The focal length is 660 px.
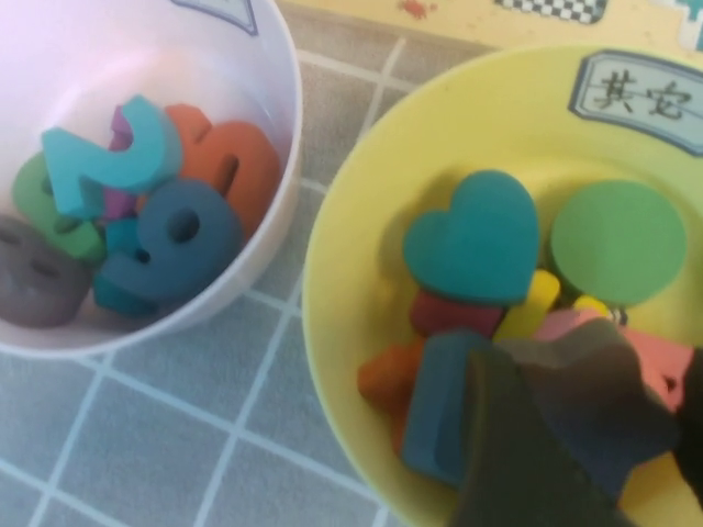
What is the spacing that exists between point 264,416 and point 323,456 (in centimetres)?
2.1

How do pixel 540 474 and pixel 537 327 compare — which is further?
pixel 537 327

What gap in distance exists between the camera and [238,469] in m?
0.20

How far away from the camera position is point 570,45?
15.6 cm

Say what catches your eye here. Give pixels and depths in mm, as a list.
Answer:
- green disc [617, 240]: 175 mm
- dark-brown star [588, 401]: 120 mm
- bowl [352, 254]: 173 mm
- teal heart [479, 236]: 171 mm

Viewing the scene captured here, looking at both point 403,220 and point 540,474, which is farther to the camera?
point 403,220

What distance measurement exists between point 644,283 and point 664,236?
0.01m

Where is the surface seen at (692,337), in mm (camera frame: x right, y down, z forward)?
(93, 18, 178)

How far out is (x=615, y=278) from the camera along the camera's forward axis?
0.17 metres

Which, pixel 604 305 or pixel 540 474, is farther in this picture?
pixel 604 305

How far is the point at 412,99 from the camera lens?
160mm

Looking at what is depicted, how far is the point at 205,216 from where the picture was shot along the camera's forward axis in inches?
7.33

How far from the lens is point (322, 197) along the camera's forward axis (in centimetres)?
20.8

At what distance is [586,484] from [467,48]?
0.17m

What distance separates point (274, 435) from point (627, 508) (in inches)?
3.76

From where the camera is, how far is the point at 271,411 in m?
0.20

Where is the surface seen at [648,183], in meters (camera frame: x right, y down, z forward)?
(0.083, -0.024, 0.182)

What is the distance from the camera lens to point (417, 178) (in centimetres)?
18.2
